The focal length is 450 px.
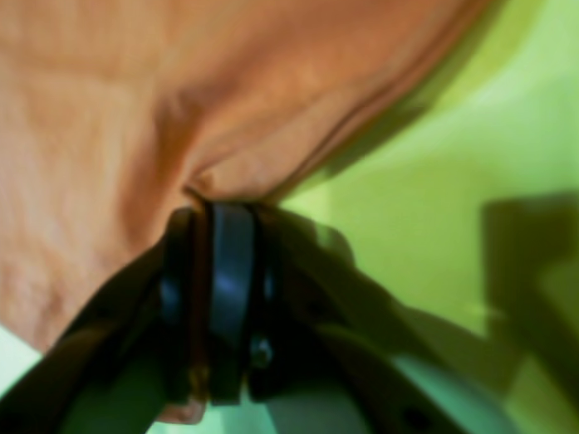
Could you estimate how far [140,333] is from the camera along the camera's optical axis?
0.248 feet

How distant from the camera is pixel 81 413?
0.193ft

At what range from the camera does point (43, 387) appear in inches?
2.31

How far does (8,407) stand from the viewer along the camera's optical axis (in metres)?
0.06

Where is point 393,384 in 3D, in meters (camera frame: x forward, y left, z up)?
(0.067, -0.015, -0.024)

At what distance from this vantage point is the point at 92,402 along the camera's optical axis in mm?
62

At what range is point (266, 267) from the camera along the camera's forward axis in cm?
8.8

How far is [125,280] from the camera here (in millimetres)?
86

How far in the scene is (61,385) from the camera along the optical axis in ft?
0.19

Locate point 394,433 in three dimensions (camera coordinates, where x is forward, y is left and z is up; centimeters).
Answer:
(5.9, -1.3, -2.8)

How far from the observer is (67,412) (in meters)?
0.06
